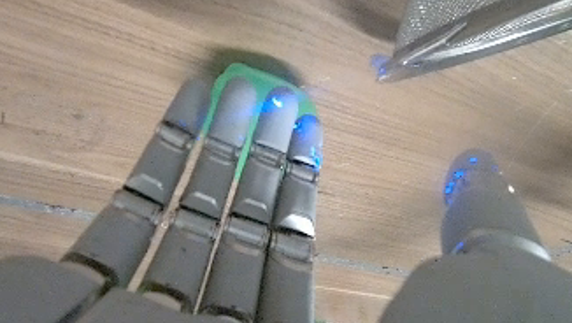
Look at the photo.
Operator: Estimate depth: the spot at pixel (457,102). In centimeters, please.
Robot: Somewhere near 29.5 cm.
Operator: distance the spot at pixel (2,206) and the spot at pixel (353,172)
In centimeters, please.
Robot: They're about 34.8 cm apart.
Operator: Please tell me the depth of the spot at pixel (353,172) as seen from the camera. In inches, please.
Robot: Somewhere near 14.1 in.
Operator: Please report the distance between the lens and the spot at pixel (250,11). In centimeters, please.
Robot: Roughly 23.7 cm from the viewpoint.
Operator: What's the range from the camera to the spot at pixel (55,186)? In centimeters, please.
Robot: Roughly 36.6 cm from the viewpoint.
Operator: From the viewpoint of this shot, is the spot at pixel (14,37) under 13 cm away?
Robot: Nope.
